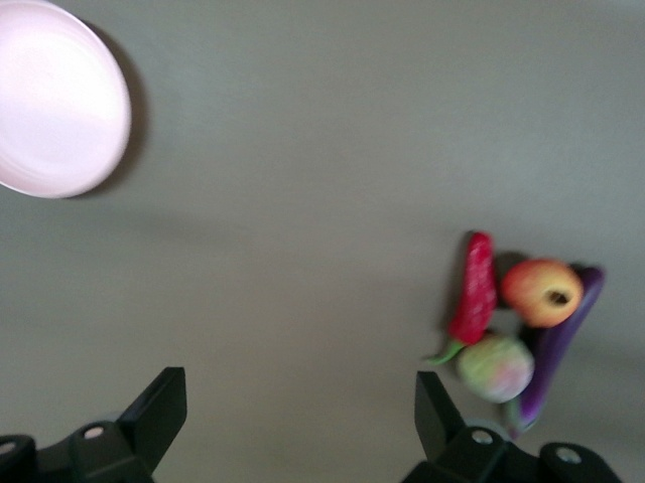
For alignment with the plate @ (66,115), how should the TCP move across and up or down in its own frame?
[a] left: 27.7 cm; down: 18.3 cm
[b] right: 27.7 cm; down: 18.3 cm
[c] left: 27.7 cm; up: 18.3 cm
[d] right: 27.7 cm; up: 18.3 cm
[c]
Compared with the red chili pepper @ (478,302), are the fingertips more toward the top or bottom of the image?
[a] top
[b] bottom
[b]
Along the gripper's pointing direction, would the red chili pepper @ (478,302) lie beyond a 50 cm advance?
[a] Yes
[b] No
[b]
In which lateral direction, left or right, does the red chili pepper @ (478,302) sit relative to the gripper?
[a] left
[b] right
[b]
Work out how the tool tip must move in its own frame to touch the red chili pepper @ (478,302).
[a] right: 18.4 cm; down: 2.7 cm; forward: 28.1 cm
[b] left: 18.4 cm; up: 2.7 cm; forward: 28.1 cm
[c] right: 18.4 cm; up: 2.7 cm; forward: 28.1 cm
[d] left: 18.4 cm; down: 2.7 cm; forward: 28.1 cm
[a]
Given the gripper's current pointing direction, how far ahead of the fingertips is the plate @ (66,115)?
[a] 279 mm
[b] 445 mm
[a]
